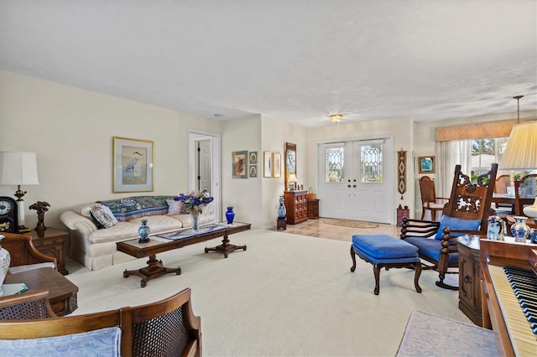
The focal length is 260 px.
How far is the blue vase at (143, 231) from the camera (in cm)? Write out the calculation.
Opposite edges: (144, 219), (144, 243)
Real size: about 28.0 cm
Apparent size = 243 - 219 = 24 px
Depth = focal length * real size / apparent size = 260 * 28.0 / 24 = 303.3 cm
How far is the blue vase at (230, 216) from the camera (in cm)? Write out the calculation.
Opposite edges: (230, 206), (230, 224)
Real size: about 34.5 cm
Apparent size = 224 - 206 = 18 px
Depth = focal length * real size / apparent size = 260 * 34.5 / 18 = 498.3 cm
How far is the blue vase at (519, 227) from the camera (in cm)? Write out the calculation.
Opposite edges: (520, 216), (520, 242)
Real size: about 18.3 cm
Apparent size = 242 - 216 = 26 px
Depth = focal length * real size / apparent size = 260 * 18.3 / 26 = 183.0 cm
